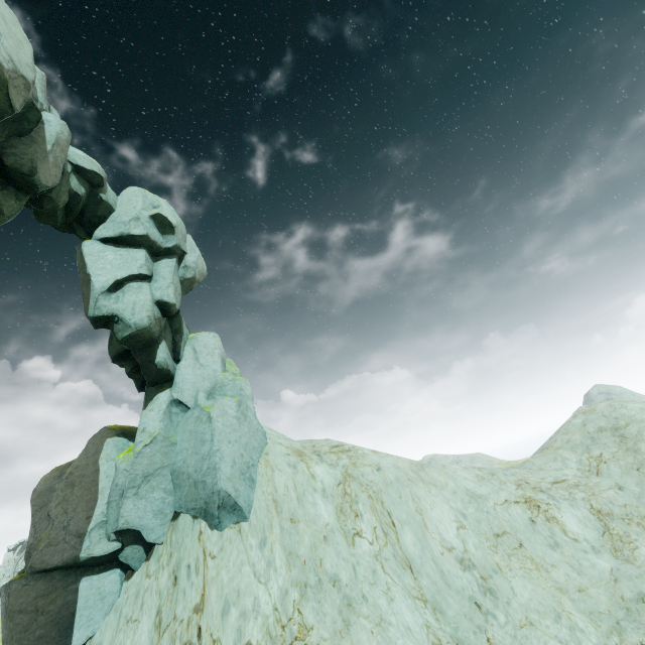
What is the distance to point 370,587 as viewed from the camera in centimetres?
1334

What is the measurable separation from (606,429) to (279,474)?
62.1 feet

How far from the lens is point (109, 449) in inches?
702

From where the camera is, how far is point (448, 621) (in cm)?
1266

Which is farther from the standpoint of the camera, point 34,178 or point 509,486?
point 509,486

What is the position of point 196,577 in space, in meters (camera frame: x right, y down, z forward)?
(-5.58, 11.26, 14.22)

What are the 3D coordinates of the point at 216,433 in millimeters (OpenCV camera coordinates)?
(-5502, 5762, 16688)

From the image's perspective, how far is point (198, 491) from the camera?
15969mm

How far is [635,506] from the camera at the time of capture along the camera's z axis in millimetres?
14820

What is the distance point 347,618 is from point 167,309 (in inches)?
653

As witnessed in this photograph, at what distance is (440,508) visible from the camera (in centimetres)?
1652

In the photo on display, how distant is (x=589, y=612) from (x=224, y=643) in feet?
46.1

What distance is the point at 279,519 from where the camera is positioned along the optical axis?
15773 millimetres

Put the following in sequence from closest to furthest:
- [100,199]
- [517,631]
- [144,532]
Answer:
1. [517,631]
2. [144,532]
3. [100,199]

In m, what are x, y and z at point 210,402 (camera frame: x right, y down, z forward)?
(-6.21, 4.43, 17.83)

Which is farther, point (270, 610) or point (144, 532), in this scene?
point (144, 532)

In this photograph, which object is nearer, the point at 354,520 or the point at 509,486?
the point at 354,520

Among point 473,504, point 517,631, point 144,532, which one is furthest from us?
point 473,504

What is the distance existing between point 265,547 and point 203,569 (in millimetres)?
2806

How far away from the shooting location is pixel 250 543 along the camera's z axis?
49.4ft

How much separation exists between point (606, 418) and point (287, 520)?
763 inches

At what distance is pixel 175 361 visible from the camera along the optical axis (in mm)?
19500

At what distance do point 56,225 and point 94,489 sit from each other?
13.8 metres
